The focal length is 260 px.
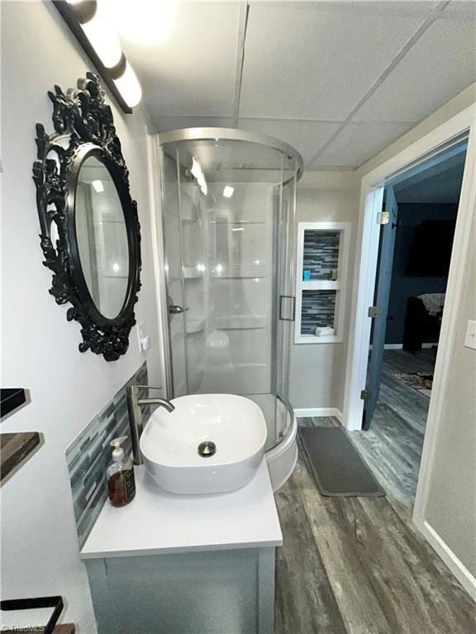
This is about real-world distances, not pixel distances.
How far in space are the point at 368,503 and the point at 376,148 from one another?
2458 millimetres

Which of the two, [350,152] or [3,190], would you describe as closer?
[3,190]

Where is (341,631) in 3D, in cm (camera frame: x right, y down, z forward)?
(44, 133, 108)

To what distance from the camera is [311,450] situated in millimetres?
2150

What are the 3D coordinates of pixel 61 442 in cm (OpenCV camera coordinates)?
(-46, 33, 67)

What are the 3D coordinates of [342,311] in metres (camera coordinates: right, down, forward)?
(0.99, -0.05, 2.44)

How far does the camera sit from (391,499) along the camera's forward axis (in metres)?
1.70

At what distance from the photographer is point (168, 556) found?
776 mm

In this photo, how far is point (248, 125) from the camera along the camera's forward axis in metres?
1.62

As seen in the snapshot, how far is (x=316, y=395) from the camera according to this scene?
8.59ft

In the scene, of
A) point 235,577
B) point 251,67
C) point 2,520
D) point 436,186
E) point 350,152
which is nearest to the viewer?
point 2,520

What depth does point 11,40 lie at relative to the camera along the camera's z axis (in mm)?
548

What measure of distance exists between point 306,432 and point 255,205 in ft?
6.78

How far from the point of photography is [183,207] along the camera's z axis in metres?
1.81

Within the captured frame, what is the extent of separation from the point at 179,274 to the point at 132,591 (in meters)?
1.55

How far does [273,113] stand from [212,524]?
1.95m

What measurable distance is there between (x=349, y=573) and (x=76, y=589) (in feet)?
4.17

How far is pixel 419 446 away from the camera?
2199mm

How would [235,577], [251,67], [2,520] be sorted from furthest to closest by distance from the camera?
1. [251,67]
2. [235,577]
3. [2,520]

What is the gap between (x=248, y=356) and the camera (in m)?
2.30

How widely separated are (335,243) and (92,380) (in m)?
2.30

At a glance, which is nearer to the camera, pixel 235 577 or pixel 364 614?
pixel 235 577

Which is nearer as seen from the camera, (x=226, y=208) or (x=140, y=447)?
(x=140, y=447)
